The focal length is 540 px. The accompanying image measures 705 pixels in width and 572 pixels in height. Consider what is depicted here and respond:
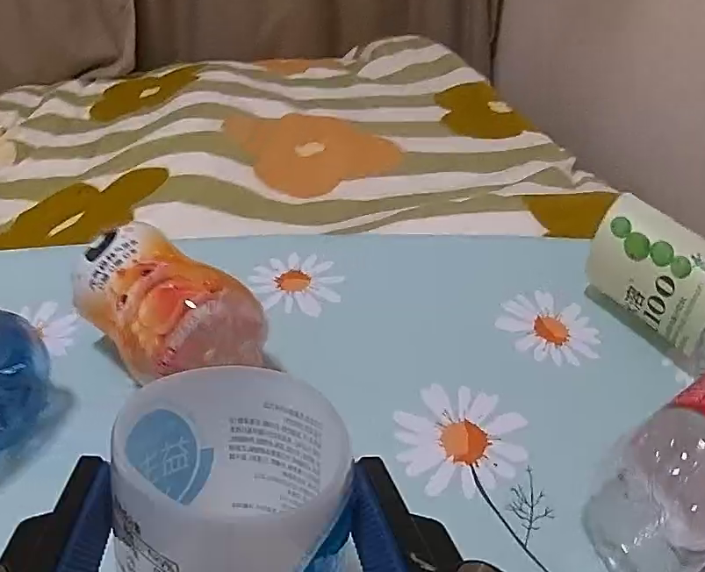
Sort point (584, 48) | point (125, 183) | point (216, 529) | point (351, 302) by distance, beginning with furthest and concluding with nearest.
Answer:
point (584, 48)
point (125, 183)
point (351, 302)
point (216, 529)

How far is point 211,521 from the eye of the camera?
0.085m

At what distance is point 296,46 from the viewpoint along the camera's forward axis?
1.420m

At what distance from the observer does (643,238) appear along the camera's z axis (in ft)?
0.889

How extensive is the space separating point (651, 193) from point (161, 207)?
2.715 ft

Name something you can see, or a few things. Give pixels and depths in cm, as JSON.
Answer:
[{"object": "white cup", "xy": [230, 527], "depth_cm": 8.6}, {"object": "bench", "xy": [401, 352], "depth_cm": 26.4}, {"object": "green-labelled bottle", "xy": [665, 286], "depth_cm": 26.1}]

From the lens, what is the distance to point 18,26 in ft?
3.719

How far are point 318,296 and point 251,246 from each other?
0.062 m

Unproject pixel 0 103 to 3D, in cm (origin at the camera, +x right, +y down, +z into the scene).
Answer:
(-83.5, -48.3, 107.2)

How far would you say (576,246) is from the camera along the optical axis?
1.180ft

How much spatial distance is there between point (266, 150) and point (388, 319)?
2.020 feet

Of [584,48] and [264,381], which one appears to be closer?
[264,381]

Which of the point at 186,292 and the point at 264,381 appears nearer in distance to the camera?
the point at 264,381

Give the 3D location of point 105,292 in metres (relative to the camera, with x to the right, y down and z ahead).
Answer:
(-0.105, 0.002, 0.215)

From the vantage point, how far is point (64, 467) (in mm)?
193

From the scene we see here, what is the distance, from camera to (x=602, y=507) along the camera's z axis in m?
0.196

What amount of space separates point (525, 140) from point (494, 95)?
20.9cm

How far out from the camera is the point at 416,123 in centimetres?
96.7
